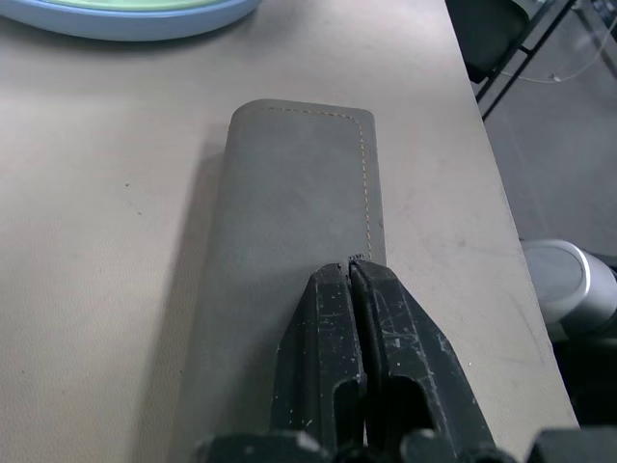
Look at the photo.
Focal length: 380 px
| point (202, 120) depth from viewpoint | 16.1 cm. |
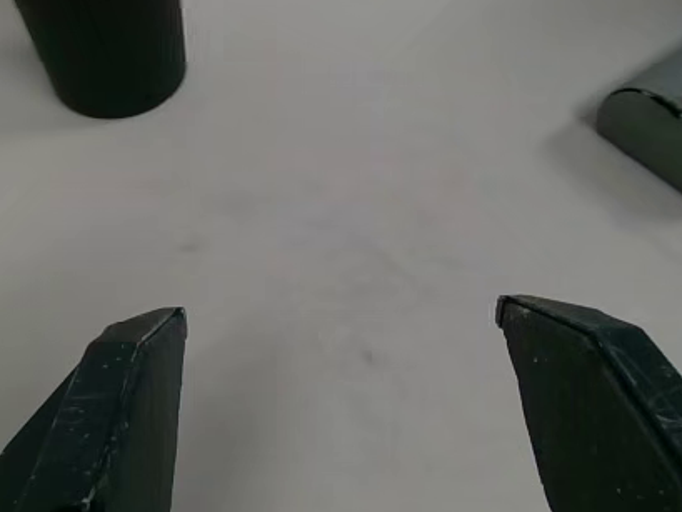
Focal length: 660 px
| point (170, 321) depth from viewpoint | 9.6 cm. |
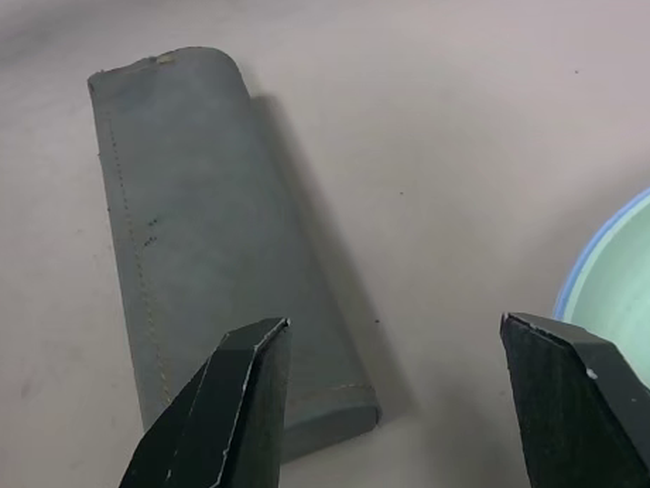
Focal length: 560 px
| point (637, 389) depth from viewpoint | 6.3 cm. |
